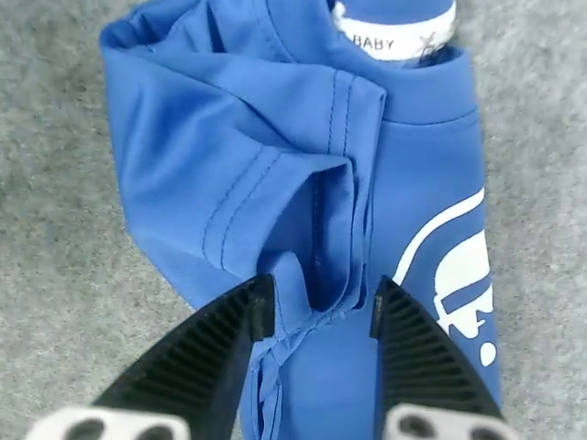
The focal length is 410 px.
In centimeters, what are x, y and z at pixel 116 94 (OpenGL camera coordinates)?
(-5.8, 4.0, -13.0)

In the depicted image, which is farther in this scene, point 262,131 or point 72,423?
point 262,131

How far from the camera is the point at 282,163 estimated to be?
131mm

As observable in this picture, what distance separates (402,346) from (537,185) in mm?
115

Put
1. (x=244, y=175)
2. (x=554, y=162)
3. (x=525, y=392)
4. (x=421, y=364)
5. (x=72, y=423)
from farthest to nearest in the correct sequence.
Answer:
(x=525, y=392) > (x=554, y=162) > (x=244, y=175) > (x=421, y=364) > (x=72, y=423)

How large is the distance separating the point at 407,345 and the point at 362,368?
109 mm

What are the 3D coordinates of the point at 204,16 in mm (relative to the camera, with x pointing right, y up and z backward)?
(-32, 67, -136)

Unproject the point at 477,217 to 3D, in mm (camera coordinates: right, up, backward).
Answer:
(72, 1, -170)

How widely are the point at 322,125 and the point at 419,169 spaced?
43mm

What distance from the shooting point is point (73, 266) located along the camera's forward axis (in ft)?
0.576

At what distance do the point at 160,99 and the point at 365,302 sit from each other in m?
0.118

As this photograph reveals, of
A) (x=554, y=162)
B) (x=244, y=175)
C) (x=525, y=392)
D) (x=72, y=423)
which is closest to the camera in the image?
(x=72, y=423)

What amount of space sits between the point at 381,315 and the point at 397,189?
0.064 metres

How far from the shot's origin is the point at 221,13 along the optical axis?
13.8 centimetres

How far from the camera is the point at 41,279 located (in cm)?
17.7

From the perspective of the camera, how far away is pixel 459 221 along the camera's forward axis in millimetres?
170

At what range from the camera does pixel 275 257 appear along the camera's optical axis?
0.471 ft

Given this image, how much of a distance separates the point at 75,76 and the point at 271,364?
13.8cm

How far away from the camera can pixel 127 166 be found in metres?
0.133

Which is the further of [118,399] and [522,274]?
[522,274]

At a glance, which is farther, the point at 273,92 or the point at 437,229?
the point at 437,229

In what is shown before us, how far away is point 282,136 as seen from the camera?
0.147 m

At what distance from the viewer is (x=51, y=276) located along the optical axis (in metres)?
0.177
